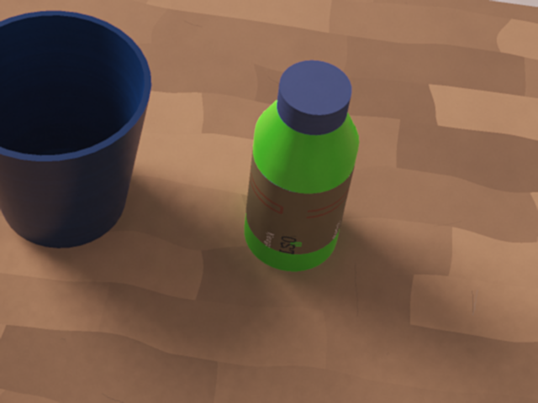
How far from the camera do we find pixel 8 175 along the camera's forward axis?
46.0cm

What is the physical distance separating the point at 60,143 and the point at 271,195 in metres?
0.13

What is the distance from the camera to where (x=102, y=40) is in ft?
1.63

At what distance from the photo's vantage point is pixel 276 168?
46.4 cm

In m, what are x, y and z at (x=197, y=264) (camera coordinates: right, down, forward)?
(-0.034, 0.030, 0.519)

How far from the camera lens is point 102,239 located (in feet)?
1.72

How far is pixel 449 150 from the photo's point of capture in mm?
573

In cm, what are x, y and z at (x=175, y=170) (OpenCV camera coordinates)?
(-4.7, -1.6, 55.1)

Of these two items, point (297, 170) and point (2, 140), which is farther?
point (2, 140)

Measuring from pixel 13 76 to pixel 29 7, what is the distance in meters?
0.12

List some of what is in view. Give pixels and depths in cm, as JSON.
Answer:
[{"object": "cup", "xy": [66, 111], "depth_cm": 53.2}]

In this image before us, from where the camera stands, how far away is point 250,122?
22.58 inches

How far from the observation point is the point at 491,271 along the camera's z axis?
530 mm

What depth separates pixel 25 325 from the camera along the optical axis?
19.41 inches

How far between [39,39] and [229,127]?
115 millimetres

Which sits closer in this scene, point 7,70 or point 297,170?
point 297,170

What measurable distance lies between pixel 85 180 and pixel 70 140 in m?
0.08
